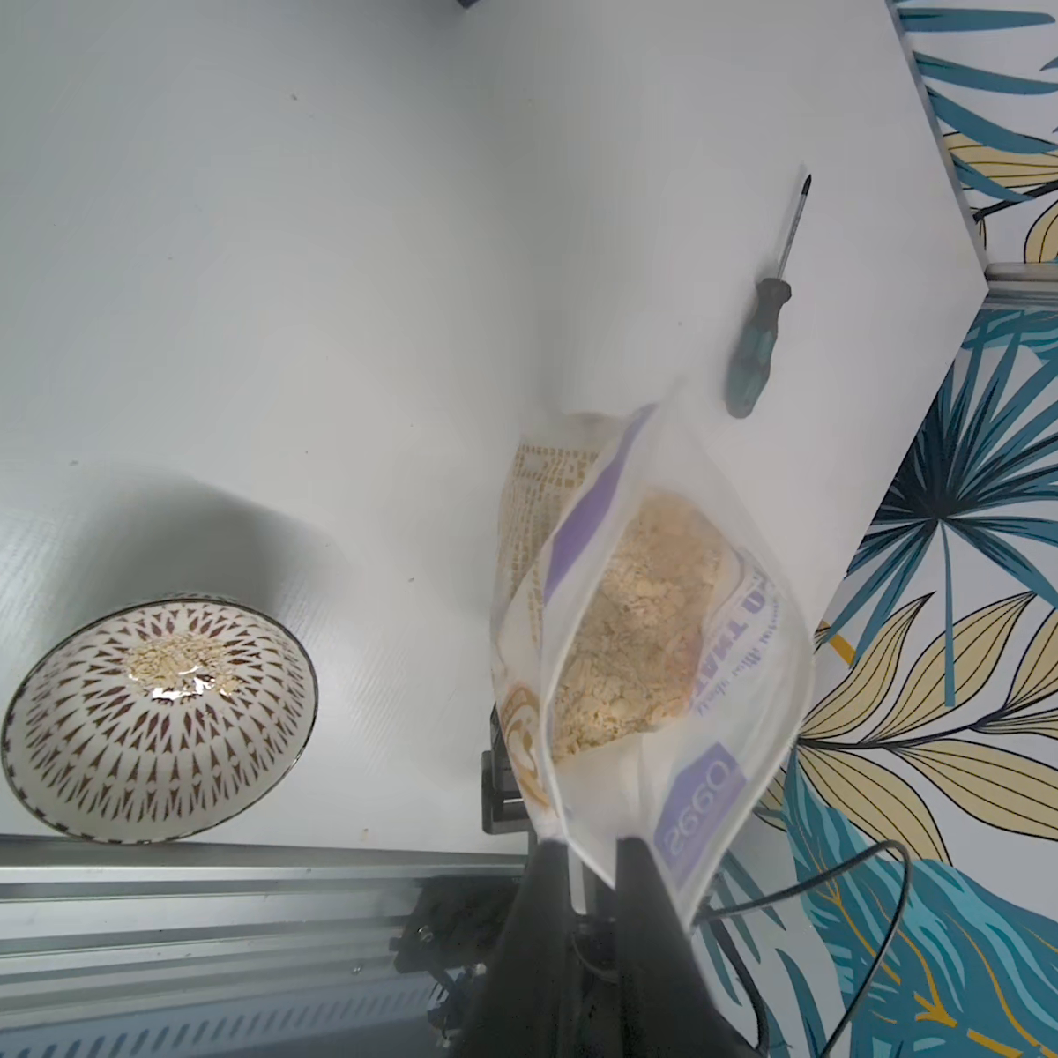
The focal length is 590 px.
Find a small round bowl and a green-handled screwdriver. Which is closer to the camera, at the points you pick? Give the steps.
Small round bowl: at (158, 721), depth ≈ 29.5 cm
Green-handled screwdriver: at (751, 361), depth ≈ 45.7 cm
Comparison: 29.5 < 45.7
Answer: small round bowl
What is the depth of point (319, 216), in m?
0.287
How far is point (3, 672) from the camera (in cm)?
26.8
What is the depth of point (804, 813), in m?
0.675
